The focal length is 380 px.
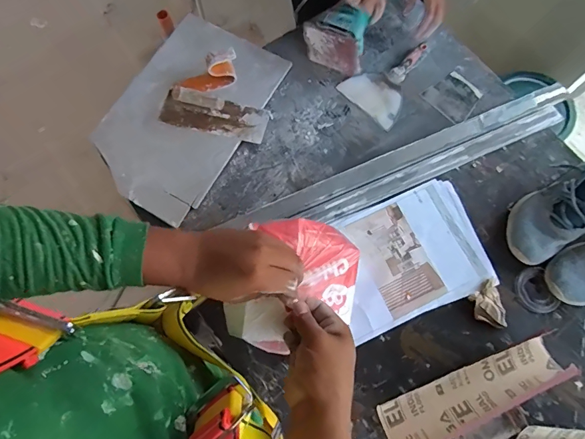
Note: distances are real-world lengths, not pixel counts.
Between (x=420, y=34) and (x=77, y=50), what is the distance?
5.268 ft

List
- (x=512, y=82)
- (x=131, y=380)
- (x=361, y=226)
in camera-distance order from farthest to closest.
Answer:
(x=512, y=82) → (x=361, y=226) → (x=131, y=380)

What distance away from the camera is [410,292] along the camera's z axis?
2.245ft

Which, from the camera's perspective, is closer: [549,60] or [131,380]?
[131,380]

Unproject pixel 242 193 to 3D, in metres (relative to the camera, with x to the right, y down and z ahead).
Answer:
(-0.096, -0.051, 0.746)

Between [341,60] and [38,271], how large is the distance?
2.131ft

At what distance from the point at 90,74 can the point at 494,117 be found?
1.661 meters

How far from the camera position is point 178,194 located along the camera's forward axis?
74.5cm

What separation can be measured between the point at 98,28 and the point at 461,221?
1.811 m

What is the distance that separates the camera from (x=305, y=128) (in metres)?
0.784

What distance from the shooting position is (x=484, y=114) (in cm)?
77.4

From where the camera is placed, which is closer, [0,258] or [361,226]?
[0,258]

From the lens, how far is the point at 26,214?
358mm

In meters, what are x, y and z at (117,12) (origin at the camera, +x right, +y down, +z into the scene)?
(-0.793, -0.938, 1.742)

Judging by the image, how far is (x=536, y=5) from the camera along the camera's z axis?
1.393 metres

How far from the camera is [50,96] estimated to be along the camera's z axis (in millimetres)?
1652

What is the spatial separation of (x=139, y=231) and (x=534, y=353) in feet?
2.138

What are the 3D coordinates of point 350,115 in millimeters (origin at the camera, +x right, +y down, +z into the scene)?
(119, -216, 795)

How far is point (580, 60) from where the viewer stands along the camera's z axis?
1.316 meters

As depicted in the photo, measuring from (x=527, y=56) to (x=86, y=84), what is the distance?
72.07 inches

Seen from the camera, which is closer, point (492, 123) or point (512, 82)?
point (492, 123)

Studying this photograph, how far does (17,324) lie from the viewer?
28.7 centimetres

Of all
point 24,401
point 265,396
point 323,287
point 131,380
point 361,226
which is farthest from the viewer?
point 361,226
